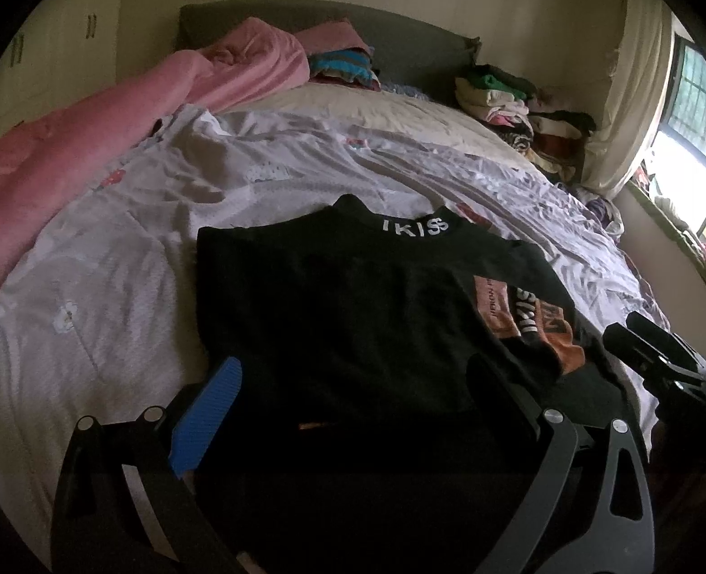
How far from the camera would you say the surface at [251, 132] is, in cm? Roughly 47 centimeters from the viewpoint.
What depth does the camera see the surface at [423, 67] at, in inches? 56 inches, roughly.
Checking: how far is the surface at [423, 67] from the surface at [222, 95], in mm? Approximately 1538 millimeters.
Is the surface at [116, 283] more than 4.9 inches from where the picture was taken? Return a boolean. true
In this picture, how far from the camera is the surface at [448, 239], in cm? Looks like 29 centimeters.
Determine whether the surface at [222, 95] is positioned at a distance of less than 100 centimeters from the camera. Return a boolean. true
